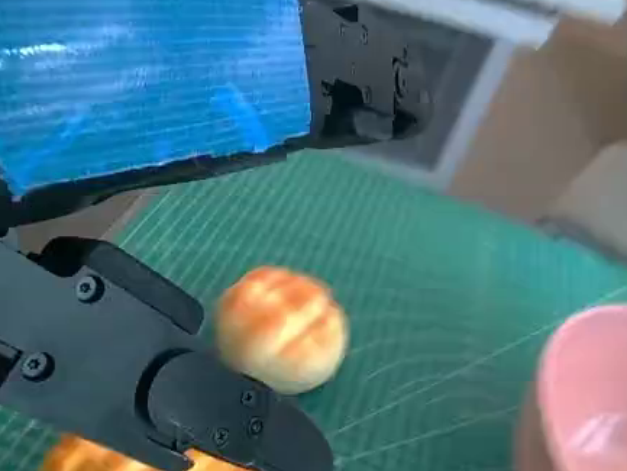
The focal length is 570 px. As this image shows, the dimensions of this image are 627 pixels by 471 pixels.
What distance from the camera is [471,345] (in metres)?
0.396

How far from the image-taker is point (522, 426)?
28.5cm

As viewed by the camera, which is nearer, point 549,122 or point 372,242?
point 372,242

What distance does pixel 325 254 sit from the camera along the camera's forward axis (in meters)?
0.426

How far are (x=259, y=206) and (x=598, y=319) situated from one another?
253 millimetres

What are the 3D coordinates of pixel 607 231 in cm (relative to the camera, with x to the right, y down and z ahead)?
(54.0, -0.8, 103.3)

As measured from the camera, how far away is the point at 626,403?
34.3cm

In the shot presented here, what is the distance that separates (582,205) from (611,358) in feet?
2.756

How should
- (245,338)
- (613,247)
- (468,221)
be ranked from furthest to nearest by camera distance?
(613,247), (468,221), (245,338)

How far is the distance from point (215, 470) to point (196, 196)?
0.244 meters

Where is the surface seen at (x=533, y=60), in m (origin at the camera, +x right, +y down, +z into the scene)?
(1.103, -0.878, 2.835)

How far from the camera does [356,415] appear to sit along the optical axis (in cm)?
33.4

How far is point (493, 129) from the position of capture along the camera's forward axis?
7.250ft

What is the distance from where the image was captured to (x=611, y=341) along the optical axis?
0.324m

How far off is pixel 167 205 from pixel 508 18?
941mm

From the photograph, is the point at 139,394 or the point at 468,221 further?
the point at 468,221

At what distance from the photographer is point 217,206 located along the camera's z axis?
437 mm

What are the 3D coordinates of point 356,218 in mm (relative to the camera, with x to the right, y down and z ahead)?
(36, -14, 467)

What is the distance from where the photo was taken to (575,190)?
1122 millimetres

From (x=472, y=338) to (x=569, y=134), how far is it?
2.207m

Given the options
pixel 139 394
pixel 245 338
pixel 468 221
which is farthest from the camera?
pixel 468 221

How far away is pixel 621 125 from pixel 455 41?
1450mm

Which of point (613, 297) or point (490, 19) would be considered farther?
point (490, 19)
